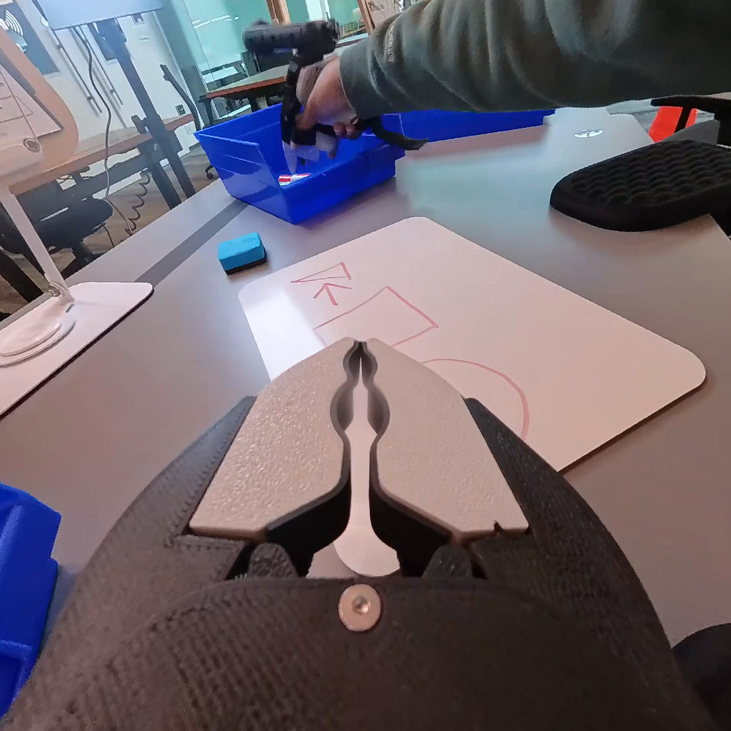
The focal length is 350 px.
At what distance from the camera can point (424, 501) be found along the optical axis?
0.226ft

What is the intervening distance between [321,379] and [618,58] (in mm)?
338

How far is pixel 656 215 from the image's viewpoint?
11.92 inches

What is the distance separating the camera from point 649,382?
0.663ft

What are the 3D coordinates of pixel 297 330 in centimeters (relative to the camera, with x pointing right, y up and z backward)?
(-5.9, 3.0, -30.5)

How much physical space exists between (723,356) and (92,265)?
0.714m

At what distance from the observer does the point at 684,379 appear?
198 mm

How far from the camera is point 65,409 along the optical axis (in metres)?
0.290

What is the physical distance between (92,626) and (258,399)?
5.4 cm

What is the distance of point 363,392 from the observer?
0.238m

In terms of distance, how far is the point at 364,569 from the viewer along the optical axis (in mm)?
162

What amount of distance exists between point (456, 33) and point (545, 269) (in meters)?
0.221

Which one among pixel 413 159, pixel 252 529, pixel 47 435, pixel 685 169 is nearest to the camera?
pixel 252 529

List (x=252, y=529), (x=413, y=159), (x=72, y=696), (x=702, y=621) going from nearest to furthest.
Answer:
(x=72, y=696) → (x=252, y=529) → (x=702, y=621) → (x=413, y=159)

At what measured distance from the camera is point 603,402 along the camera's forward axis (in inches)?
7.82

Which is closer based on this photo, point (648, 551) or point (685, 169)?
point (648, 551)

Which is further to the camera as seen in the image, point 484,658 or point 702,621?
point 702,621

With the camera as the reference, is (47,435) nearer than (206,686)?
No

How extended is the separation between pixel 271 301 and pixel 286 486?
0.985ft

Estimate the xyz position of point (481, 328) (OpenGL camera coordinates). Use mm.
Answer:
(85, 27, -261)

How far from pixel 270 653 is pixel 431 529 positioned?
0.032 metres

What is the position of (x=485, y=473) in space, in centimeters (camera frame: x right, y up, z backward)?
(2.5, -2.3, -7.5)

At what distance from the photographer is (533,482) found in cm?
7.3
